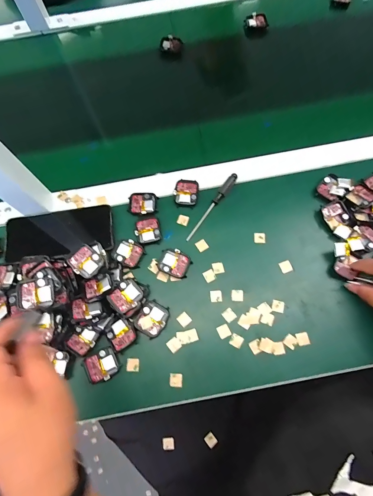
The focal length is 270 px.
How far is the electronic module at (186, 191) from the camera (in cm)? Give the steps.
Edges: (186, 179), (186, 206)
Physical size parallel to the image plane ≈ 4.3 cm
Size in the image = 206 − 179 = 27 px
Depth = focal length × physical size / size in the image = 270 × 4.3 / 27 = 43.0 cm
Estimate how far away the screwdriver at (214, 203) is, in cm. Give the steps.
Edges: (236, 174), (186, 240)
Physical size parallel to the image plane ≈ 12.9 cm
Size in the image = √((236 − 186)² + (240 − 174)²) = 83 px
Depth = focal length × physical size / size in the image = 270 × 12.9 / 83 = 42.0 cm
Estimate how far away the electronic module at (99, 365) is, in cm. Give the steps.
Edges: (86, 372), (117, 360)
Physical size parallel to the image plane ≈ 4.4 cm
Size in the image = √((117 − 86)² + (372 − 360)²) = 33 px
Depth = focal length × physical size / size in the image = 270 × 4.4 / 33 = 36.0 cm
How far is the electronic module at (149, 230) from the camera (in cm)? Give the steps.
Edges: (134, 233), (160, 227)
Physical size parallel to the image plane ≈ 4.0 cm
Size in the image = √((160 − 134)² + (233 − 227)²) = 27 px
Depth = focal length × physical size / size in the image = 270 × 4.0 / 27 = 40.0 cm
